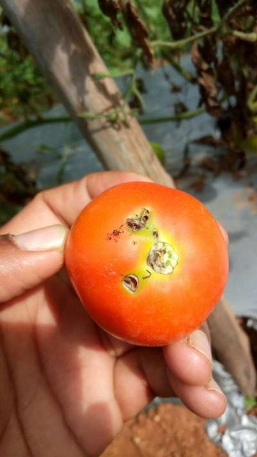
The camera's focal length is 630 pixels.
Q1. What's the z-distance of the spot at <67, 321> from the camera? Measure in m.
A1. Depth: 0.314m.

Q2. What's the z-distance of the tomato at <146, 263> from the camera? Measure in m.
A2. Depth: 0.235m.

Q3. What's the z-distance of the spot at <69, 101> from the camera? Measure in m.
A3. Depth: 0.329m.

